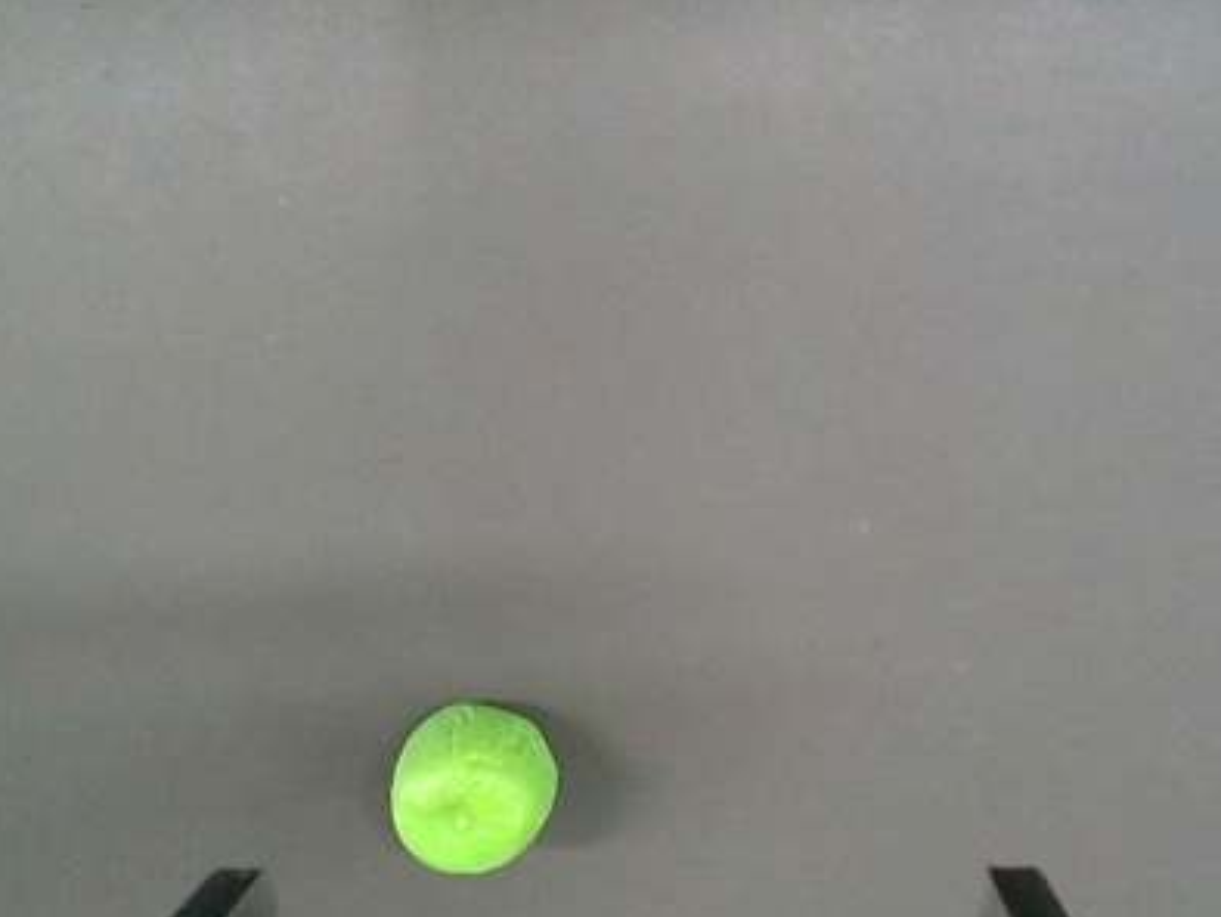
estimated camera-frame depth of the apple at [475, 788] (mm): 539
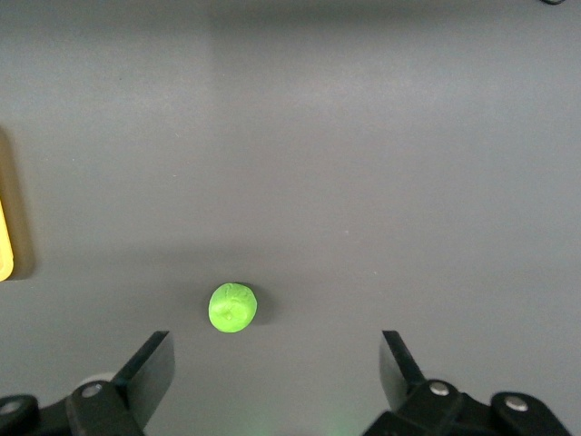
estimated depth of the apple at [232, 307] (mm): 542
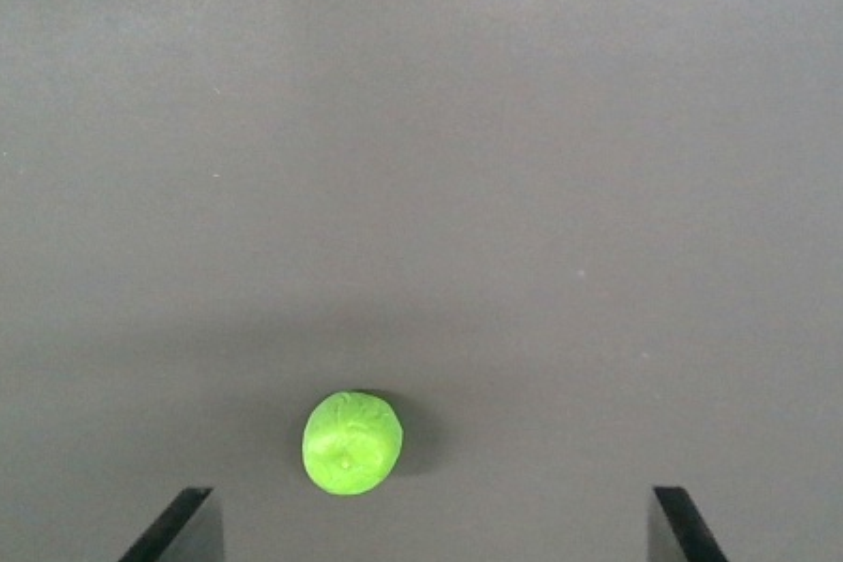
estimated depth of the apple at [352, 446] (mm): 539
